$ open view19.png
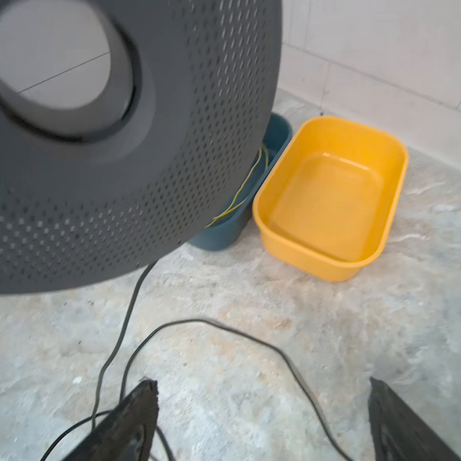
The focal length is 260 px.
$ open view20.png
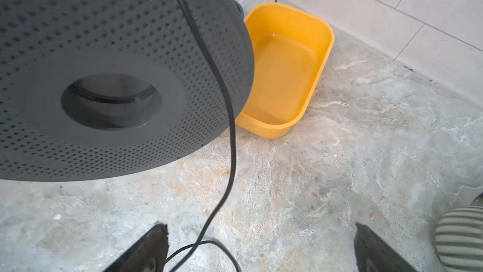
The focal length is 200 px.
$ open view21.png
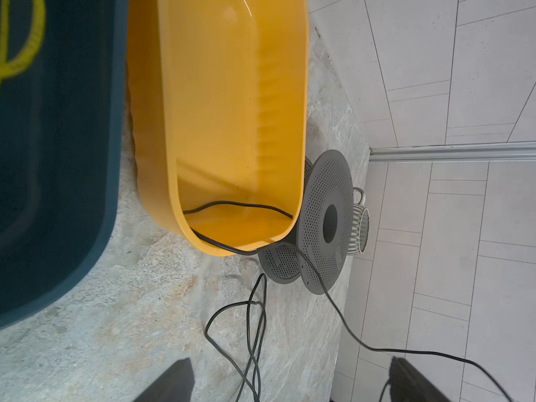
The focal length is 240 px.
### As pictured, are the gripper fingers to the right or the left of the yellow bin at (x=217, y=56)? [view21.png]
Right

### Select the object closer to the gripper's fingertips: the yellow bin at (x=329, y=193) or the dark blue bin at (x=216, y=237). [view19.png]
The dark blue bin

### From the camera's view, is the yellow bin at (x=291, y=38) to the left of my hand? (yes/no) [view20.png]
No

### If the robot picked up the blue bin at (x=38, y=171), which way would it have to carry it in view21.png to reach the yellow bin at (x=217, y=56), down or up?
Up

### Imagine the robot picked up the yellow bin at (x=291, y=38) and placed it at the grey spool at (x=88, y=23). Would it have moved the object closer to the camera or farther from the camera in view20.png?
Closer

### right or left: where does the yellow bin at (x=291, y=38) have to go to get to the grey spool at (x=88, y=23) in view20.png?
Left

